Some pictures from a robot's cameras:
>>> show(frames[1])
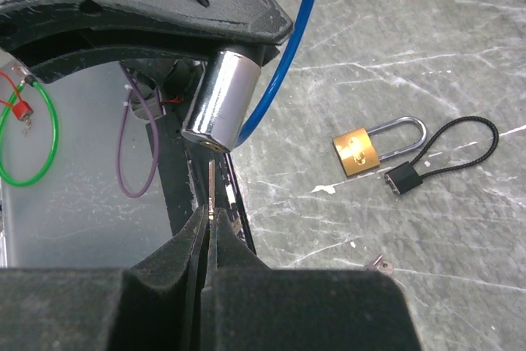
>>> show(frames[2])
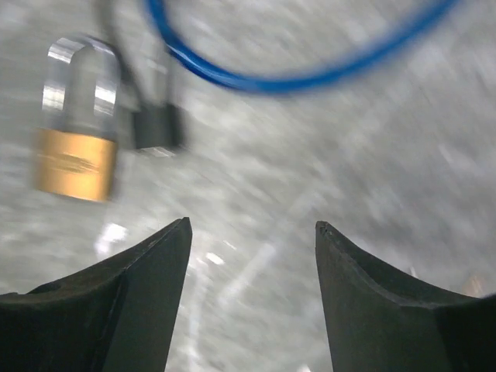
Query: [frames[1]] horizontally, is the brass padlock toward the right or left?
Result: right
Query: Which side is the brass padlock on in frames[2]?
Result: left
